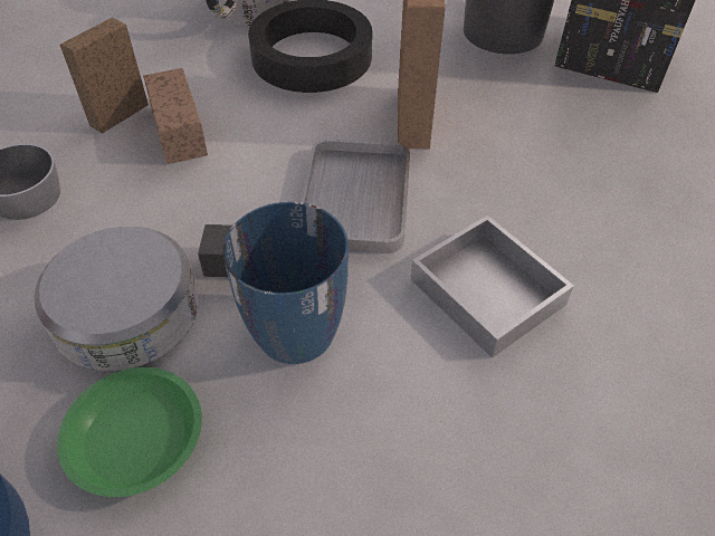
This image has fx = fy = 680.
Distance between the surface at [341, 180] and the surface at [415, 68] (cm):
9
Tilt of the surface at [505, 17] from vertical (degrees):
2
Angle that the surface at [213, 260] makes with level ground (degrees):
90
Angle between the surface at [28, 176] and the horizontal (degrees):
2
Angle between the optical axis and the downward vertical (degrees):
40
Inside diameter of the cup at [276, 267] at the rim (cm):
6
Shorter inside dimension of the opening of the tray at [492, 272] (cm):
6
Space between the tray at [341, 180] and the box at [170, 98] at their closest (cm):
8
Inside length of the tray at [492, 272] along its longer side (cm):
7
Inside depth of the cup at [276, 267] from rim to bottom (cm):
7
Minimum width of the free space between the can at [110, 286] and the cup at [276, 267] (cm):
3
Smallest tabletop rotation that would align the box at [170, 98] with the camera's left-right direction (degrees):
70
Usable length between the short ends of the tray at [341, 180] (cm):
9
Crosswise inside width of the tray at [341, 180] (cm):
7
